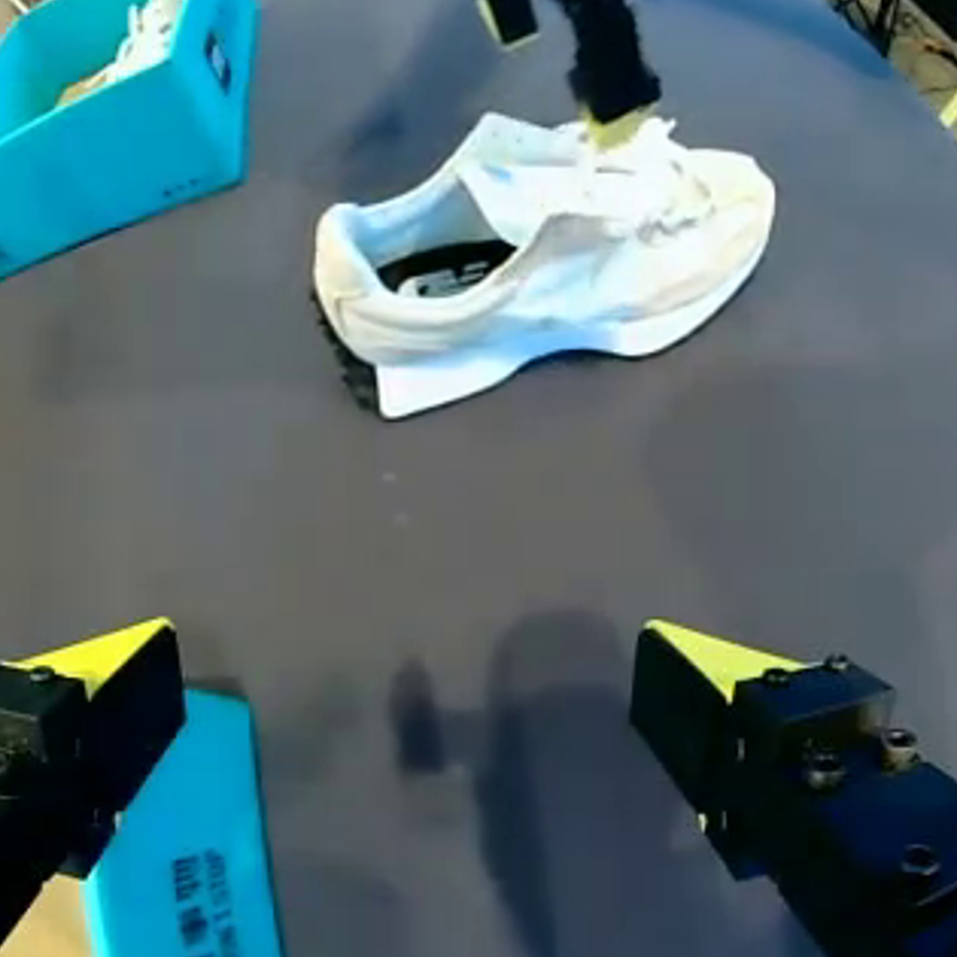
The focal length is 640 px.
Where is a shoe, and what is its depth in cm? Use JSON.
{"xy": [545, 244], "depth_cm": 29.4}
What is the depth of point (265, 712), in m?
0.31
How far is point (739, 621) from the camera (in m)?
0.28
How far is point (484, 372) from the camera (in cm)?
36.2
